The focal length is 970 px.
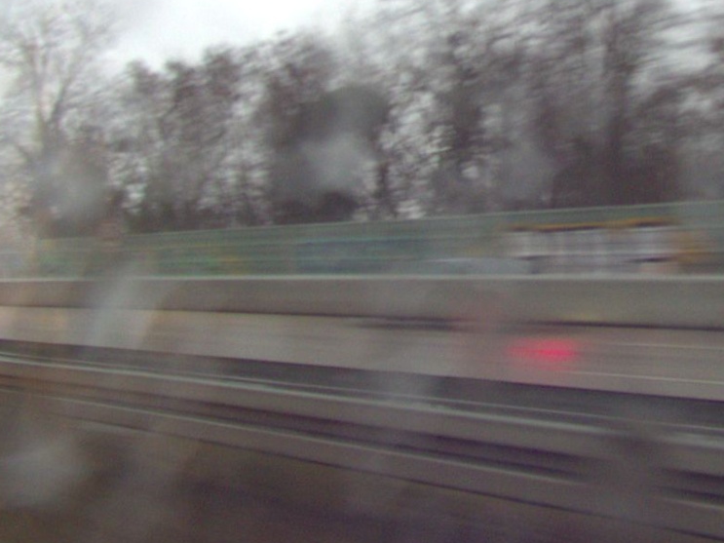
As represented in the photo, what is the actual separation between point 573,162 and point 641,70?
3778mm

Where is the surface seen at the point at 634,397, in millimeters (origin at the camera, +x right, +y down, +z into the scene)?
(2670, 1194, 9293)

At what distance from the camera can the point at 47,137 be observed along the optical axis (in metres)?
47.7

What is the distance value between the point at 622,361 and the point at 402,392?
6.92 m

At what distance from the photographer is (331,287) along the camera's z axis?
28.8 m

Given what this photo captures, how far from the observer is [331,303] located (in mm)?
26557

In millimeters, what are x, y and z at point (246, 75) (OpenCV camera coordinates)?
(-5044, -8451, 43788)

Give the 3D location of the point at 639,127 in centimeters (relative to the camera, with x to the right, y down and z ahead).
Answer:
(648, -327, 2208)

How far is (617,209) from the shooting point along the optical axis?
86.3 ft

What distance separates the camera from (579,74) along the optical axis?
2568cm

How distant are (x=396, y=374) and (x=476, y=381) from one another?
4.66 ft

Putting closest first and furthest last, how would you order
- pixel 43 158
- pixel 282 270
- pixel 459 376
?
pixel 459 376 → pixel 282 270 → pixel 43 158

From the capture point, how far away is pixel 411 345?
4.17 meters

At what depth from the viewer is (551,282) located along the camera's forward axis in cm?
367

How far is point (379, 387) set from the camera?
10.7 meters

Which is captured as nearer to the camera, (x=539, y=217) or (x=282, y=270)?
(x=539, y=217)

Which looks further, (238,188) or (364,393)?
(238,188)

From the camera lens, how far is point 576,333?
3.62 meters

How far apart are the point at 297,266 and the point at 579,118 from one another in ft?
31.5

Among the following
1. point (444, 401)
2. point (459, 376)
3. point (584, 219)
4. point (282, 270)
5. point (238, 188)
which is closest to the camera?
point (444, 401)

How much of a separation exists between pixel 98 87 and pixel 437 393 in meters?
40.4

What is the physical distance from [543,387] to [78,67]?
39.2m

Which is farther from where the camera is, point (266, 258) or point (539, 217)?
point (266, 258)
